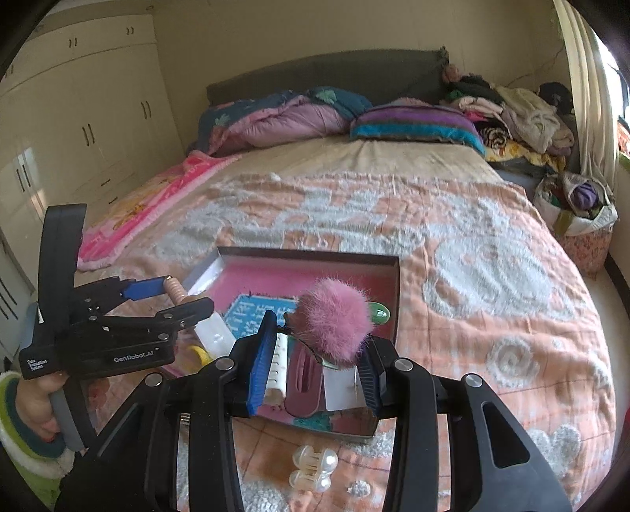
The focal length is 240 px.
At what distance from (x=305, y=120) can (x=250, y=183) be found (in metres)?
0.653

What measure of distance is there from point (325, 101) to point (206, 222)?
93.2 cm

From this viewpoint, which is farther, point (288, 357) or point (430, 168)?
point (430, 168)

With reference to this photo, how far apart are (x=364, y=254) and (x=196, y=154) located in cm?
126.6

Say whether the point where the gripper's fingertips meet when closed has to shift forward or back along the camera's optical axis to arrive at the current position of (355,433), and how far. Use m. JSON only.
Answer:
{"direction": "forward", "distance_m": 0.045}

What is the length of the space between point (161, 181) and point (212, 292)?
118.8cm

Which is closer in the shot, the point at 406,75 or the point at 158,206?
the point at 158,206

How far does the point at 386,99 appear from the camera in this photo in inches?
58.05

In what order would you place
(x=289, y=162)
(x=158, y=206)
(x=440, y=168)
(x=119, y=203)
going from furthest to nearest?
1. (x=119, y=203)
2. (x=289, y=162)
3. (x=158, y=206)
4. (x=440, y=168)

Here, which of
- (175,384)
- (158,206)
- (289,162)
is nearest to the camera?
(175,384)

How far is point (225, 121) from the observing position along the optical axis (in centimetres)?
111.9

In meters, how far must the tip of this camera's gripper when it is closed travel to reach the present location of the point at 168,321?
0.101

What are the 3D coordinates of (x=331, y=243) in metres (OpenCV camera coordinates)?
(0.031, -0.026, 0.411)

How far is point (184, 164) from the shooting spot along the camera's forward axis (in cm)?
113.8

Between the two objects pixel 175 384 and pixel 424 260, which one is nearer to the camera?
pixel 175 384

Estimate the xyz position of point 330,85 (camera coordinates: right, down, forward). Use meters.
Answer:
(0.132, -1.355, 1.546)

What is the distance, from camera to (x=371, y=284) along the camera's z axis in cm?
31.8

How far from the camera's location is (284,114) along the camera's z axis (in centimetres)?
113.9

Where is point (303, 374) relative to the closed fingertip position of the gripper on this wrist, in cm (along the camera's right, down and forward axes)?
(-1.0, 7.2, 7.9)

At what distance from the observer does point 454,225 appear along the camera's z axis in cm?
40.3

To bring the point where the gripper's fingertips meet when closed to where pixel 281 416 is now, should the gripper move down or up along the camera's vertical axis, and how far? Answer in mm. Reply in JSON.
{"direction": "down", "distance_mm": 117}

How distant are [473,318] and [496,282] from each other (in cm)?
8.8

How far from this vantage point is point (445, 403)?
61 millimetres

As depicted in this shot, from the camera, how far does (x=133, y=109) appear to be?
165.5 centimetres

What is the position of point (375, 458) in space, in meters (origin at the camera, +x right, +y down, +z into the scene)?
(0.054, 0.174, 0.152)

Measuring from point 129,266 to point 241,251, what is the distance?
34.5 centimetres

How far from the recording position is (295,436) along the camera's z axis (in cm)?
18.2
